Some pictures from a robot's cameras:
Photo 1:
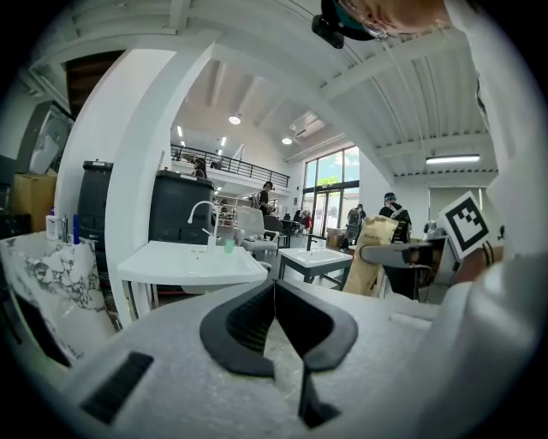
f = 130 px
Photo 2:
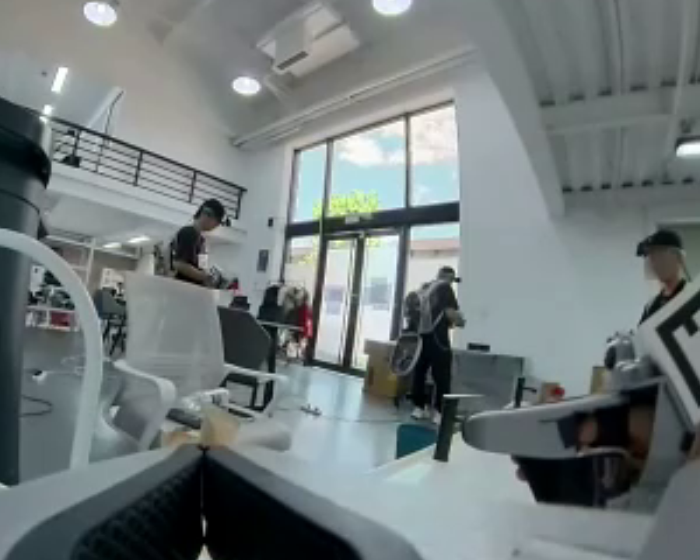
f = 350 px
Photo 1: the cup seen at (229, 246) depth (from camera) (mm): 922
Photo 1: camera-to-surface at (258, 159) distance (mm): 6302
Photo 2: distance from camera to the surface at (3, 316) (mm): 325
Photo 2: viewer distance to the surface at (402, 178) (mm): 5642
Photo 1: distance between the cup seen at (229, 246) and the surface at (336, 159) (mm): 6114
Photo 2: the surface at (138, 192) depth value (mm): 4733
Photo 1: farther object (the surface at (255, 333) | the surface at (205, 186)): surface at (205, 186)
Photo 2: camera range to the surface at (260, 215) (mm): 6582
